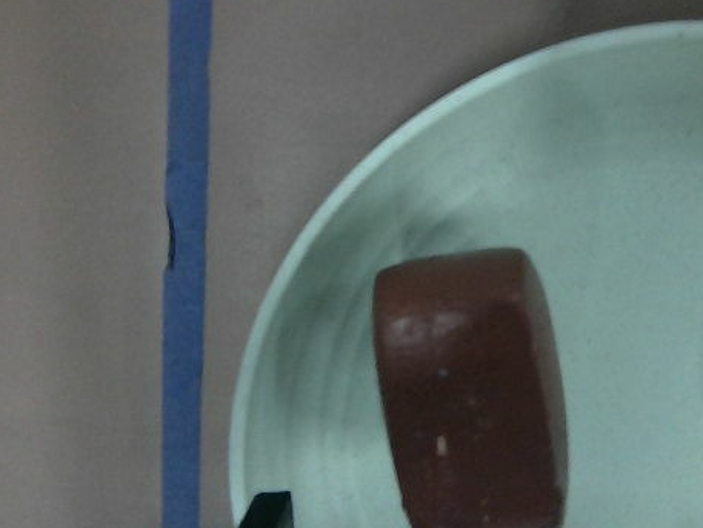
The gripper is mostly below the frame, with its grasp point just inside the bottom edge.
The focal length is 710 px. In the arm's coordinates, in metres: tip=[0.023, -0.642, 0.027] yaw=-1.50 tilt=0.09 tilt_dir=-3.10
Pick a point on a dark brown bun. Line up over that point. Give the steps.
Dark brown bun: pixel (469, 419)
Where the gripper would land: (497, 509)
Offset right in the image: about -0.007 m
Offset up in the image: about 0.030 m
Image right, in the arm's axes = (cos(yaw), sin(yaw)) = (cos(-1.50), sin(-1.50)) = (0.071, -0.997)
Image up, in the arm's axes = (-sin(yaw), cos(yaw)) = (0.997, 0.071)
Move = offset right * image right + offset up * image up = -0.007 * (0.071, -0.997) + 0.030 * (0.997, 0.071) = (0.029, 0.009) m
Goal = tip + move = (0.023, -0.642) + (0.029, 0.009) = (0.052, -0.633) m
Length of the move = sqrt(0.029^2 + 0.009^2) = 0.030 m
Already lined up (within 0.02 m)? 0.030 >= 0.02, so no
